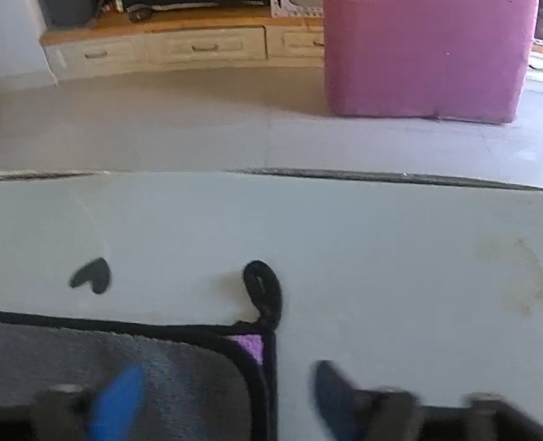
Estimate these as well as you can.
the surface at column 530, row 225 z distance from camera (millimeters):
280
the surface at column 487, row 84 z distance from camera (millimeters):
1482
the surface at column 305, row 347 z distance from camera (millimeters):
228
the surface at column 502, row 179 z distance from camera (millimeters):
1411
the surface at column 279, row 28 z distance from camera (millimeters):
1679
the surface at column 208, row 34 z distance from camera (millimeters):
1712
